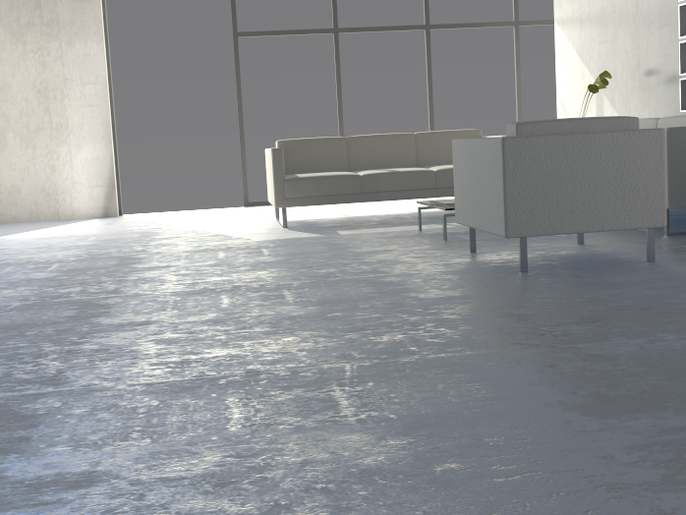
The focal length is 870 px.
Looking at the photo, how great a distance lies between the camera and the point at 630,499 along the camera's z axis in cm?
146

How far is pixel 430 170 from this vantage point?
21.5 feet

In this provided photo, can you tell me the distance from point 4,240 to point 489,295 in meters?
4.64

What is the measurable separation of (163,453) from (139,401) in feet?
1.34

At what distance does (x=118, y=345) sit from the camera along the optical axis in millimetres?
2812

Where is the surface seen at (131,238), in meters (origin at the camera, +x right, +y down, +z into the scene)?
(-1.54, -0.14, 6.31)

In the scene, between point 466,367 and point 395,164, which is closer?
point 466,367

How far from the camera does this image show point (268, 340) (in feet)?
9.08

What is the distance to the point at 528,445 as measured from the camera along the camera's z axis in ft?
5.67

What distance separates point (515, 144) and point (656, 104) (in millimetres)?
3155

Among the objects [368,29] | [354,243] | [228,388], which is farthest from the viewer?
[368,29]

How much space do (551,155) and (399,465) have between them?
2.40 m

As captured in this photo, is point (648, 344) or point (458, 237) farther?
point (458, 237)

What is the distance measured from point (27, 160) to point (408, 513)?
7.76m

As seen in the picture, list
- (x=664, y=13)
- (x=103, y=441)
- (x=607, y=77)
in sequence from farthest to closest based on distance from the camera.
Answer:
(x=607, y=77), (x=664, y=13), (x=103, y=441)

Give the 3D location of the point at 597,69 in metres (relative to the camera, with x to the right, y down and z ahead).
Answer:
(2.14, -1.58, 7.32)

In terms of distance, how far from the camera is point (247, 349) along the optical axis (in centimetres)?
266

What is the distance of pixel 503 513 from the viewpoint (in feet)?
4.69

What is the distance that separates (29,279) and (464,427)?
126 inches

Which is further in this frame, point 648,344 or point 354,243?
point 354,243

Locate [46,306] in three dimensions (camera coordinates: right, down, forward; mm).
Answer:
(-1236, 203, 3628)

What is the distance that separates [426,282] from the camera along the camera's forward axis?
3703mm

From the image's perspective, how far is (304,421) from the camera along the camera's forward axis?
6.40 ft
